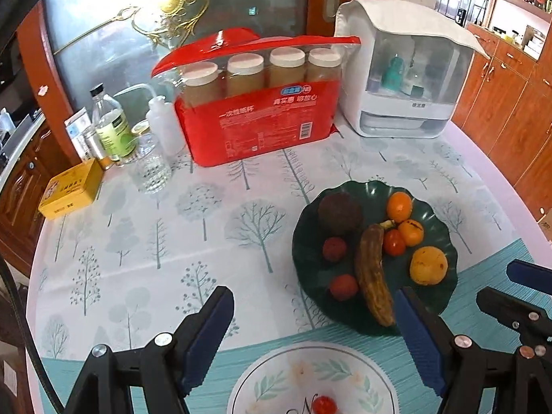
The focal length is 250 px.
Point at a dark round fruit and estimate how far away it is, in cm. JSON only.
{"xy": [339, 213], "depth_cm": 31.6}
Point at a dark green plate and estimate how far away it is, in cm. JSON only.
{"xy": [444, 231], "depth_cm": 34.3}
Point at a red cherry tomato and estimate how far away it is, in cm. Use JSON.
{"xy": [325, 406], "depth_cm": 21.3}
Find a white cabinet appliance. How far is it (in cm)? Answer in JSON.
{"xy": [404, 91], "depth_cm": 41.4}
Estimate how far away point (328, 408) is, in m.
0.212
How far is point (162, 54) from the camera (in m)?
0.366
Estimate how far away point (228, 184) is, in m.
0.404
